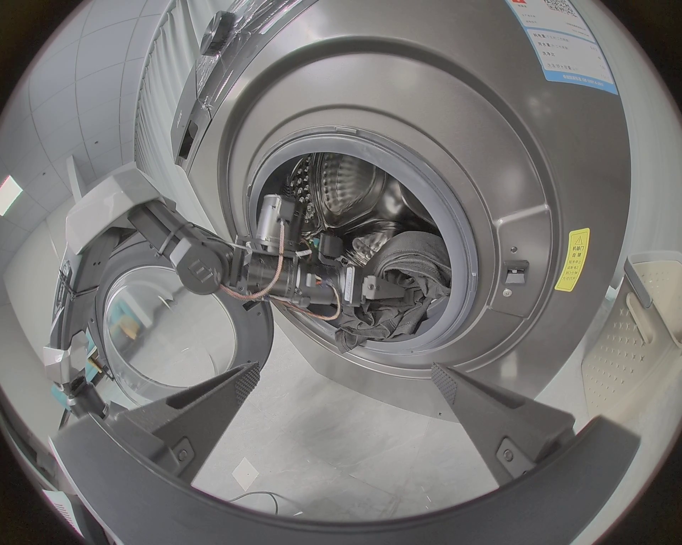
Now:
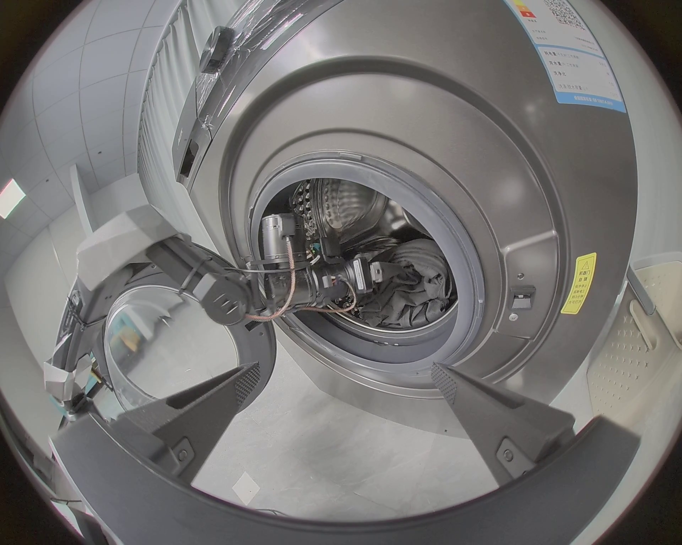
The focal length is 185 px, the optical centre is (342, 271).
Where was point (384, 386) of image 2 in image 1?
[380, 367]
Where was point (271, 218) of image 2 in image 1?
[269, 198]
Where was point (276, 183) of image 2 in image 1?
[274, 159]
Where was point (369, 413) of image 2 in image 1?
[365, 396]
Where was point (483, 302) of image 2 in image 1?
[476, 275]
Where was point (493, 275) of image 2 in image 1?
[486, 248]
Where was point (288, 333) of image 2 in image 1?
[287, 315]
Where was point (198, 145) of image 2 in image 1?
[197, 126]
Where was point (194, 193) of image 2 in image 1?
[192, 175]
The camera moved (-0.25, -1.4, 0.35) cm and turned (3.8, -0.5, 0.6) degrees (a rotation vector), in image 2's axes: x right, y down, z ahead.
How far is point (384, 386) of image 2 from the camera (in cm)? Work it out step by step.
In image 1: (380, 367)
Lens distortion: too large to triangulate
Estimated depth ≈ 30.8 cm
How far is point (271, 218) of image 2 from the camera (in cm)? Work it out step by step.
In image 1: (269, 198)
Lens distortion: too large to triangulate
Estimated depth ≈ 20.1 cm
